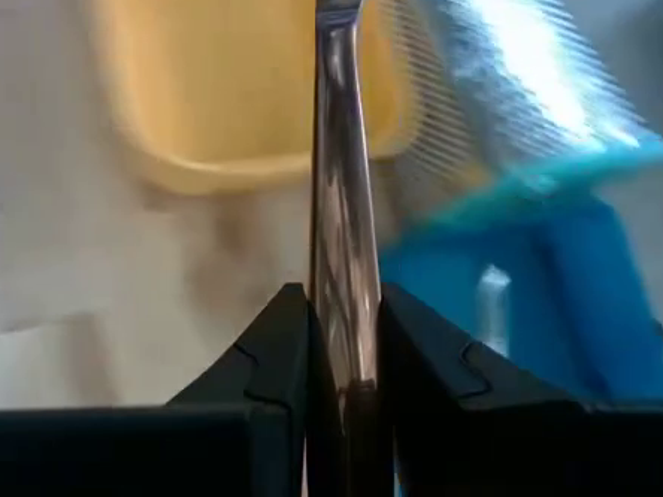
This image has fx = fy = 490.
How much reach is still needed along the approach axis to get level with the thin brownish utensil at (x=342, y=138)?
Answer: 9mm
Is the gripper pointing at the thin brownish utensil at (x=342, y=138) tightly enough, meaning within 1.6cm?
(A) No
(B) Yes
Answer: (A)
